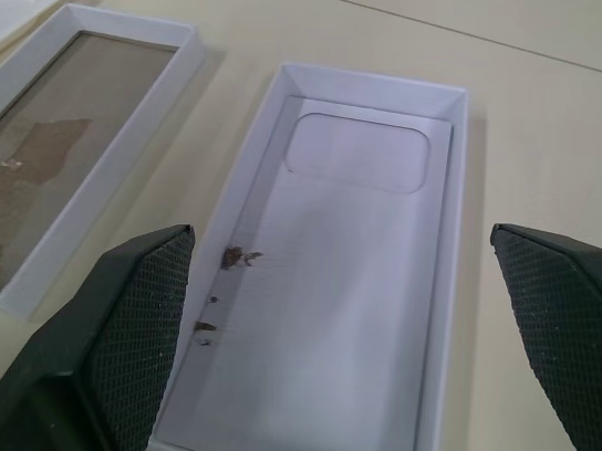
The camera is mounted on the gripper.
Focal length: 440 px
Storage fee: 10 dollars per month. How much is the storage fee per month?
The storage fee is 10 dollars per month.
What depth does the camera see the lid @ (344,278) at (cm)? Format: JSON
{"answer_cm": 19.9}
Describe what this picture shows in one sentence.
Two shallow, pale rectangular trays or box parts with some brown marks on them lie on a cream-coloured surface, with dark textured gripper fingers at the left and right edges.
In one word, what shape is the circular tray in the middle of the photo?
Rectangular
